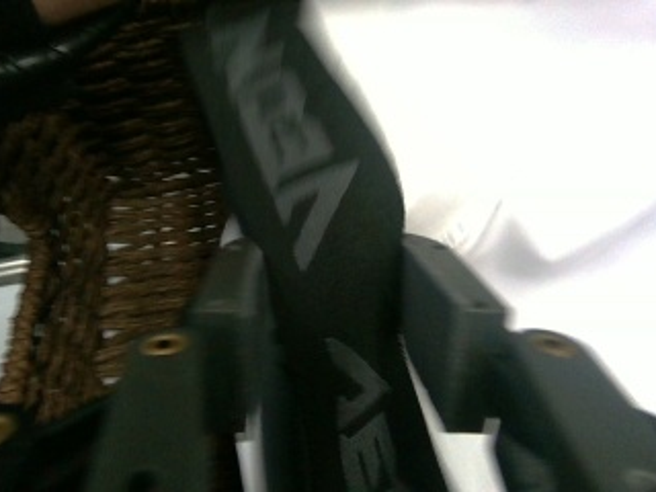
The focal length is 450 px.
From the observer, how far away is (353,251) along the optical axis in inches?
3.82

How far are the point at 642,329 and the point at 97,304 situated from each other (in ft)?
0.817

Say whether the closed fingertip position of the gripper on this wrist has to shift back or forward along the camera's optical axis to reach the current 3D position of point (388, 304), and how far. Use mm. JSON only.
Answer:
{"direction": "back", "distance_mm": 18}

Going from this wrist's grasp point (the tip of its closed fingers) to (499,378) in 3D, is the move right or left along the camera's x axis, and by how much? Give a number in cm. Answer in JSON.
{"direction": "right", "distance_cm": 2.8}

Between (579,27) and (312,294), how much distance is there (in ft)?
1.199

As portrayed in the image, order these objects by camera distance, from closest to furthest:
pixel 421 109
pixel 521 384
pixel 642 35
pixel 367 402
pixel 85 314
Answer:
pixel 521 384 < pixel 367 402 < pixel 85 314 < pixel 421 109 < pixel 642 35

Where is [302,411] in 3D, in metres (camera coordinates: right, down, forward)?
(-0.005, 0.031, 0.085)

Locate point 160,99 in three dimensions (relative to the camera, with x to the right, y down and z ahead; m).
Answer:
(-0.089, -0.078, 0.229)

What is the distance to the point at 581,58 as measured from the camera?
32.7 centimetres

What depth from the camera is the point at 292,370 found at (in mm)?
88

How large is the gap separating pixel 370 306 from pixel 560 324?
0.141m

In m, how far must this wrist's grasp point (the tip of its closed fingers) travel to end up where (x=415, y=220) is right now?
0.134

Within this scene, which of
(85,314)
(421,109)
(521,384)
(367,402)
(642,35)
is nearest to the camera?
(521,384)

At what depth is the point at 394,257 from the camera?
0.098m

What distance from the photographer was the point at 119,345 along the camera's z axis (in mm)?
211

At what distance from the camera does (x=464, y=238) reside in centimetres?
23.0

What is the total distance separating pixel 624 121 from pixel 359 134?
24.3 cm

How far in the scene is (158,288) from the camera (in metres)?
0.231

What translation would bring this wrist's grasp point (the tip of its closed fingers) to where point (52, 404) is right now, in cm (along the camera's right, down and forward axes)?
(-10.4, 5.4, 4.8)

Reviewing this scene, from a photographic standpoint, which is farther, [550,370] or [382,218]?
[382,218]

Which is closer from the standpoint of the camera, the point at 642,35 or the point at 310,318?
the point at 310,318

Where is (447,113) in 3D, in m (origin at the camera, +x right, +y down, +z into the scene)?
(0.076, -0.085, 0.294)

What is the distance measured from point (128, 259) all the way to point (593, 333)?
0.230 metres

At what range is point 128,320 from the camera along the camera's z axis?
0.721 feet

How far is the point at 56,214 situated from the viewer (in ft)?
0.632

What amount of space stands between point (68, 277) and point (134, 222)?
71mm

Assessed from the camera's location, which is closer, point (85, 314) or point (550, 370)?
point (550, 370)
